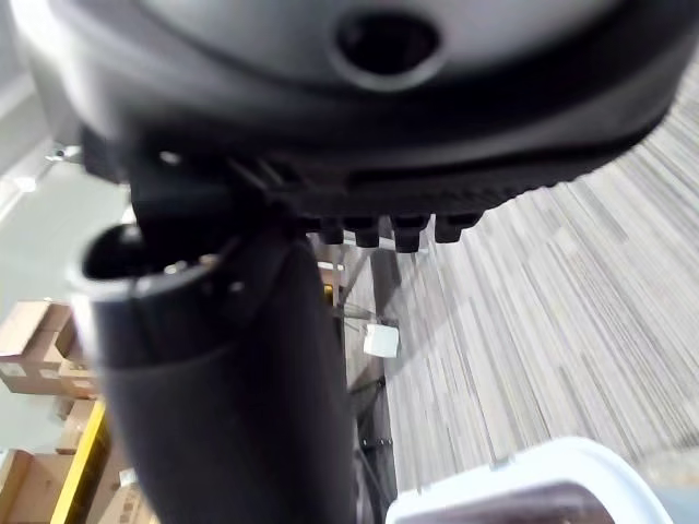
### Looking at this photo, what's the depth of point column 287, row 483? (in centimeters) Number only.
6.5

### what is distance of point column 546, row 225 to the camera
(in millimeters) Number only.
862

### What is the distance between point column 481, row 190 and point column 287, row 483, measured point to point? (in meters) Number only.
0.068

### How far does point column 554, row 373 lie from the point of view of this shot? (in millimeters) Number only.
799

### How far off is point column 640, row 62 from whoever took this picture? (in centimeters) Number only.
4.7

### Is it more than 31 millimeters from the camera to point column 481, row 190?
yes

